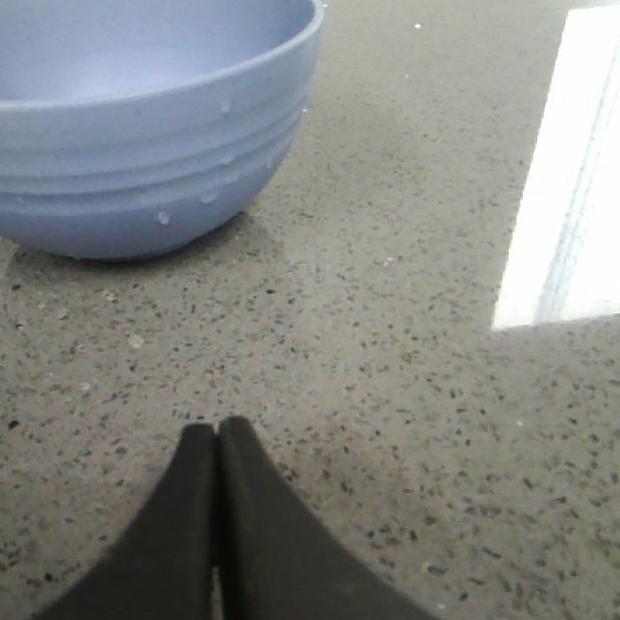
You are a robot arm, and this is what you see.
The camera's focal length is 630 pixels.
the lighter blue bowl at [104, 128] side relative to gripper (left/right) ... Left.
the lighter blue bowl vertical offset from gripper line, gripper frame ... 5 cm up.
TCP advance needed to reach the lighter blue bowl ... 7 cm.
